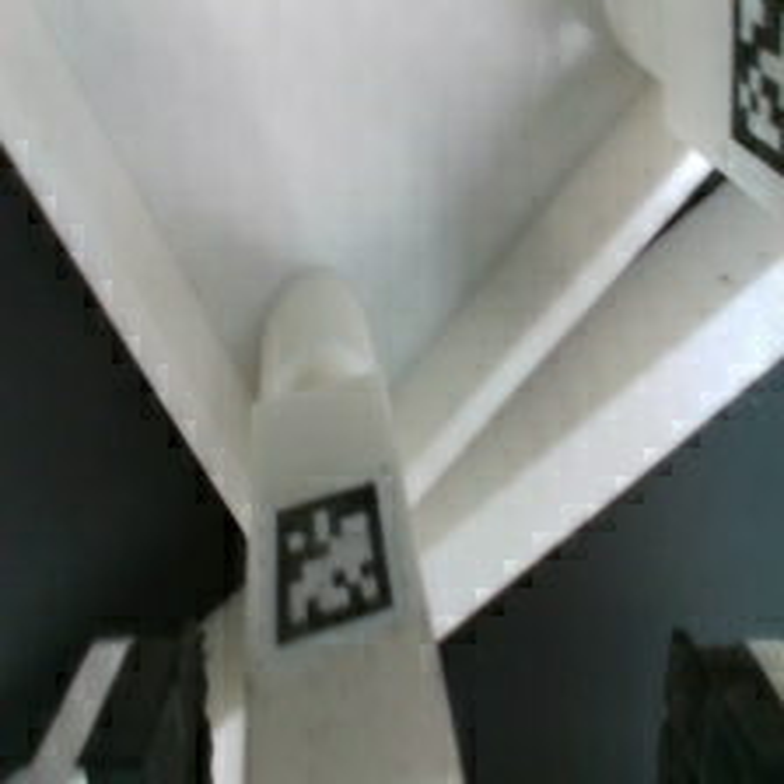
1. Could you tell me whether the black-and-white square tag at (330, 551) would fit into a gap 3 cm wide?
yes
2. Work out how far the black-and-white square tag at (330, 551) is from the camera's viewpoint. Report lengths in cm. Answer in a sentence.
The camera's distance to the black-and-white square tag at (330, 551) comes out to 10.2 cm.
